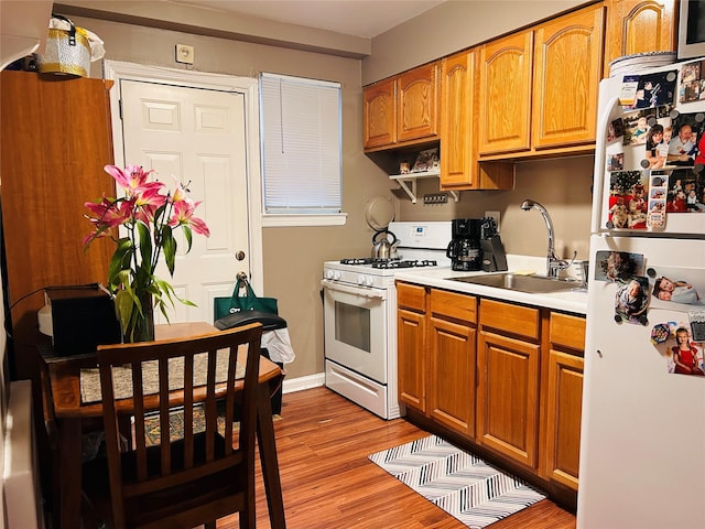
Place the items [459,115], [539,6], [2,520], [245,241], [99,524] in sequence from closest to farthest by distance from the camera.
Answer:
[2,520] < [99,524] < [539,6] < [459,115] < [245,241]

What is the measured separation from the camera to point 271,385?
1592mm

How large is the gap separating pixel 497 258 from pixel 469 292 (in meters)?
0.56

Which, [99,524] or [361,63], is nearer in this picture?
[99,524]

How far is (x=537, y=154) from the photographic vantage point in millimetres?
2566

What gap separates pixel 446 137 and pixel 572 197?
0.82m

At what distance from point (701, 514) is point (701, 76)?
4.40ft

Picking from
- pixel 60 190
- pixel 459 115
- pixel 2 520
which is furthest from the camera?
pixel 459 115

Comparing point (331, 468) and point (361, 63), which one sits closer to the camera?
point (331, 468)

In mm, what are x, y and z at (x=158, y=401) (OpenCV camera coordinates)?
(-505, 356, 1307)

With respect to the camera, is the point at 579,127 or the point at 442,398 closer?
the point at 579,127

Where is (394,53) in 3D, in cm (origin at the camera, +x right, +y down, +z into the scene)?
(29, -145, 347)

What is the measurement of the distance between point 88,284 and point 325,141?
2.19 metres

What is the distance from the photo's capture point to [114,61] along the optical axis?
2984 mm

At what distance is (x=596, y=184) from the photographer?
178cm

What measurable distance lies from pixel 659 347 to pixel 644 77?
2.85 ft

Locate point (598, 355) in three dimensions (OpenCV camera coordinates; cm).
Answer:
(89, 33, 182)

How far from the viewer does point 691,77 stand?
1.51 meters

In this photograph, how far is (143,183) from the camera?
4.88 ft

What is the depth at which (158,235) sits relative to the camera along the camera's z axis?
1.56 metres

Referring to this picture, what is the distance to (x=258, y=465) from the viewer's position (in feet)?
8.66

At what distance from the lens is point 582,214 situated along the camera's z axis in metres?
2.67

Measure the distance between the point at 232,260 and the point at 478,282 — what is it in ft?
5.48
